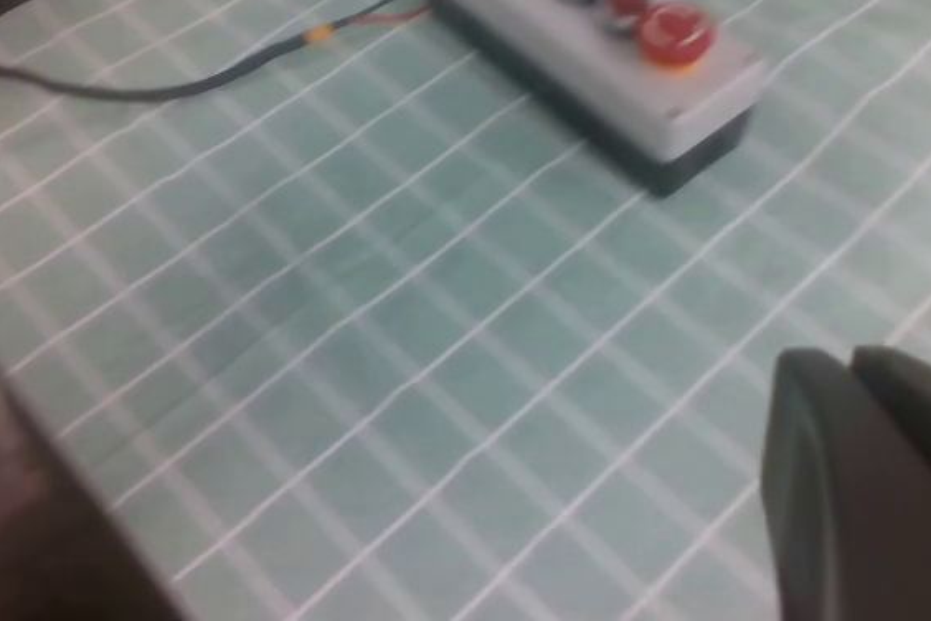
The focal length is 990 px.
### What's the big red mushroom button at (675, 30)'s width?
Approximately 3.6 cm

